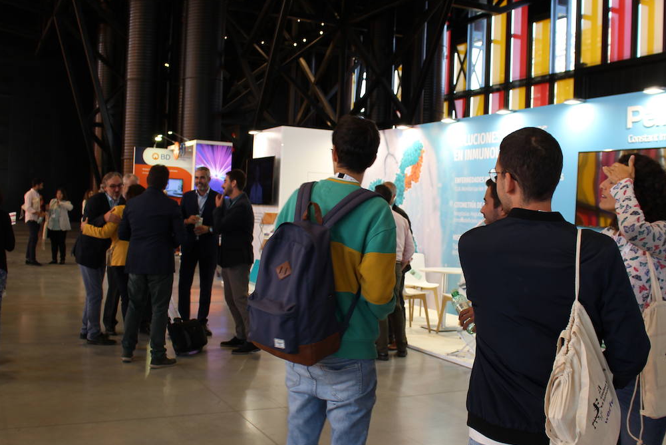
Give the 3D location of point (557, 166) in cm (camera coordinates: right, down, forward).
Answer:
(50, -12, 147)

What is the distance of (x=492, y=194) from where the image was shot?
266 centimetres

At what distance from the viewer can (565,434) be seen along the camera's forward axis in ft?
4.27

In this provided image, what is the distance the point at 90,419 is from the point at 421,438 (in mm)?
1873

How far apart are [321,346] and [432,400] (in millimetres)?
2813

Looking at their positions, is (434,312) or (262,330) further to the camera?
(434,312)

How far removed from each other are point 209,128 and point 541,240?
1199 centimetres

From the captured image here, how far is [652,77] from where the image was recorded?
12.0 meters

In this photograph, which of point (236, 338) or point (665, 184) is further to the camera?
point (236, 338)

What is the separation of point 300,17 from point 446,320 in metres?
8.49

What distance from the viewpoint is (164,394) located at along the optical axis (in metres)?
4.50

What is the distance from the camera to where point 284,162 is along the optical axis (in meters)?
10.3

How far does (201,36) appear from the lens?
41.1 ft

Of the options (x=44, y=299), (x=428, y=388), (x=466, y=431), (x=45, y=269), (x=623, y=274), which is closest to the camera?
(x=623, y=274)

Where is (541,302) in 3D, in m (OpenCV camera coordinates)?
(0.44, 0.17, 1.39)

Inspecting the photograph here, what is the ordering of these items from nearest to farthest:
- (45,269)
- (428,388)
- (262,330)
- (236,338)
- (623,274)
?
1. (623,274)
2. (262,330)
3. (428,388)
4. (236,338)
5. (45,269)

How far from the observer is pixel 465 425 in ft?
13.4

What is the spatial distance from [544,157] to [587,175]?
5581 millimetres

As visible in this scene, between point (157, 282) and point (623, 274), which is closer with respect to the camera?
point (623, 274)

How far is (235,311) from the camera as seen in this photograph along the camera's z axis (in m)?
5.94

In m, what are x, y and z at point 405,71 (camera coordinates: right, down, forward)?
(1.52, -3.15, 14.02)

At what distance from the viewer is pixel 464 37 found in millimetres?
16866

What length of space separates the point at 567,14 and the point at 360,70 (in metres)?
6.87
